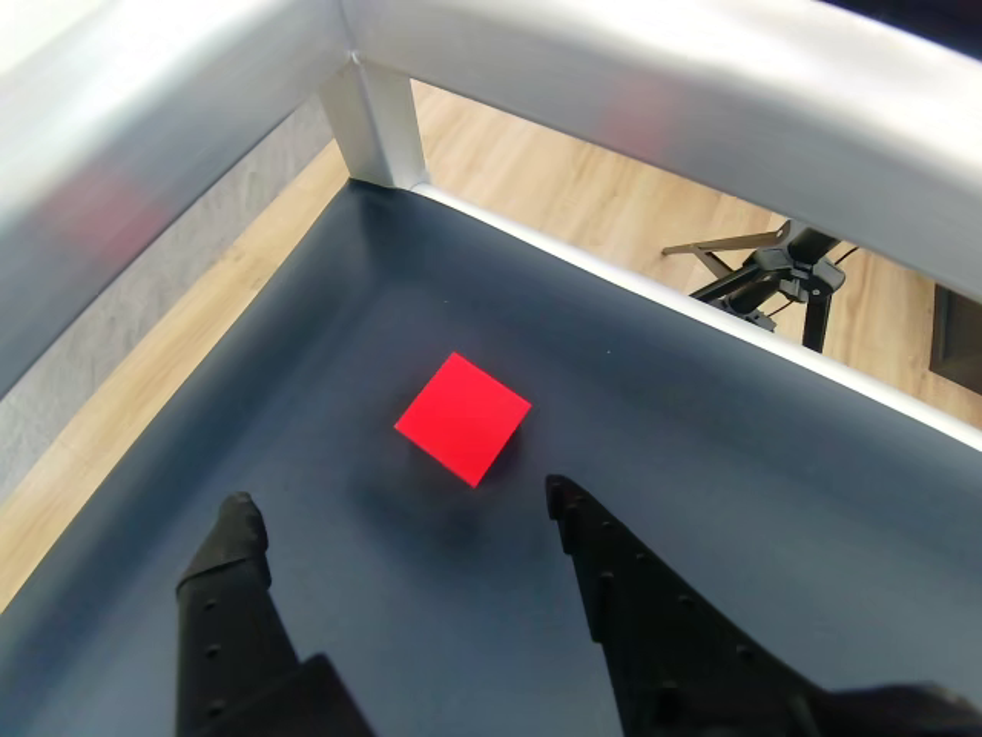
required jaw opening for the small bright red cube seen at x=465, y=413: 29 millimetres
